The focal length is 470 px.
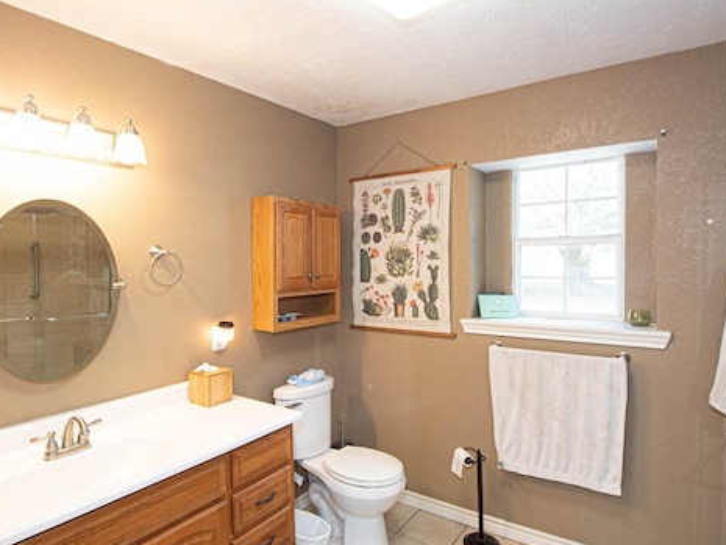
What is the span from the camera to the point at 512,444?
8.32 ft

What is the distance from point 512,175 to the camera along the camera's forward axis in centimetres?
283

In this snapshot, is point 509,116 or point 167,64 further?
point 509,116

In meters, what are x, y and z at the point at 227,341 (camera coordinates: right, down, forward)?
(-0.70, 0.35, 2.37)

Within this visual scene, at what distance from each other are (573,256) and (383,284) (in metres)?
1.11

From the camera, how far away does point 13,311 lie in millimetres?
1652

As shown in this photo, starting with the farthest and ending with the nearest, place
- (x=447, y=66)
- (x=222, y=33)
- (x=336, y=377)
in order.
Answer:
(x=336, y=377) → (x=447, y=66) → (x=222, y=33)

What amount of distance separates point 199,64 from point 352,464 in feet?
6.92

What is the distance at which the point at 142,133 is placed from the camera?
2.08 metres

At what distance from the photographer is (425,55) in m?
2.18

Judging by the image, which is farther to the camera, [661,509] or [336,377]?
[336,377]

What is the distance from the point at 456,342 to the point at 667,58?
169 centimetres

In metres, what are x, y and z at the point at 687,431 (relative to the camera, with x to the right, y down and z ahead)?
(1.47, 0.73, 2.16)

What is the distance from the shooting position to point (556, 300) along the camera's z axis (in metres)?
2.74

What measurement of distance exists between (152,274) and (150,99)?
782 mm

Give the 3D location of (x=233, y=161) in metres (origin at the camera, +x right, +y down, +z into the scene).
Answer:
(-0.69, -0.58, 2.49)

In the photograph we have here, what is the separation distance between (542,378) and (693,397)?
2.09ft

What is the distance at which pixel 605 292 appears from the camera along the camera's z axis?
8.52 feet

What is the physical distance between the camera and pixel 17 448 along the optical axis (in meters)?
1.62

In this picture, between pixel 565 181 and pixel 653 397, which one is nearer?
pixel 653 397

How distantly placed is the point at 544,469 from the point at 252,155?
2287mm

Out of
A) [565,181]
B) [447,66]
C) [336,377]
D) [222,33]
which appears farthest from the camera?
[336,377]

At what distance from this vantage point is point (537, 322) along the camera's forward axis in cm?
261
